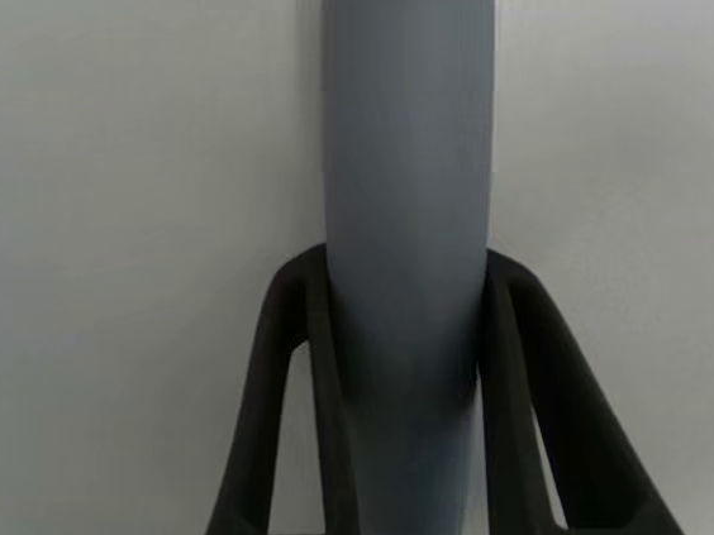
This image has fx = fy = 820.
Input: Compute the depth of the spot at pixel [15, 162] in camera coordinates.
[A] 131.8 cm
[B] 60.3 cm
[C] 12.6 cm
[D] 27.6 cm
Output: [C]
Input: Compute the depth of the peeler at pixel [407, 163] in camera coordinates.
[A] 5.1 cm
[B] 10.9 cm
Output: [B]
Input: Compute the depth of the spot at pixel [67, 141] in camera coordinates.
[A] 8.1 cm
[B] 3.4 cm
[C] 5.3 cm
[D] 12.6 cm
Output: [D]
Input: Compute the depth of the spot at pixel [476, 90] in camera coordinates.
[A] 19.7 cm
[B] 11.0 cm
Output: [B]
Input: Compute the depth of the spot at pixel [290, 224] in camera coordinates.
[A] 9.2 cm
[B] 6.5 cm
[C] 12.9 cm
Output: [C]
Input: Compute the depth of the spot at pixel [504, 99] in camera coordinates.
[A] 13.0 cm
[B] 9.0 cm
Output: [A]
